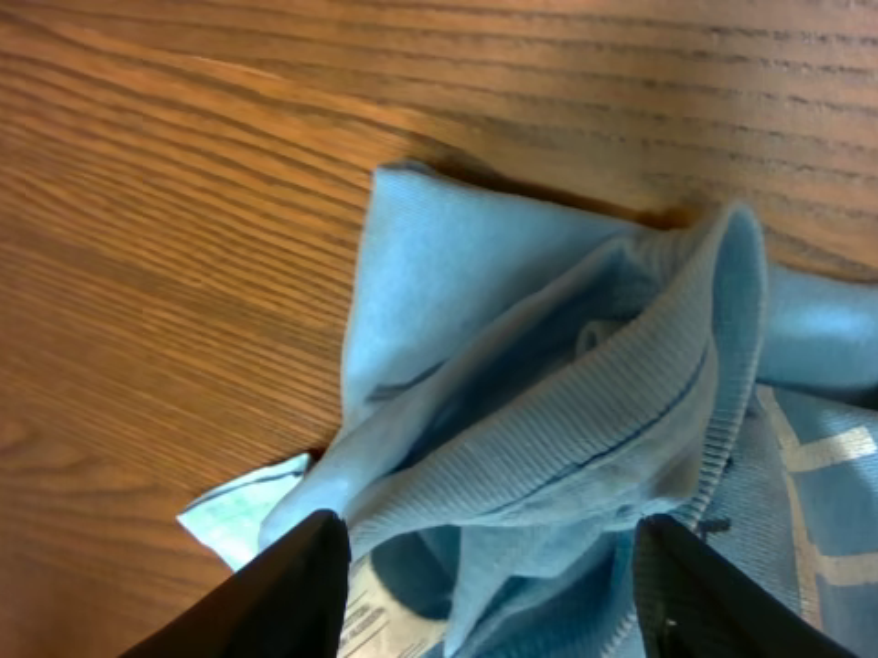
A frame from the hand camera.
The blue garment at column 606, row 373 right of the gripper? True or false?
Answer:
true
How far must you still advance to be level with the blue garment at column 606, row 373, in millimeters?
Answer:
about 26 millimeters
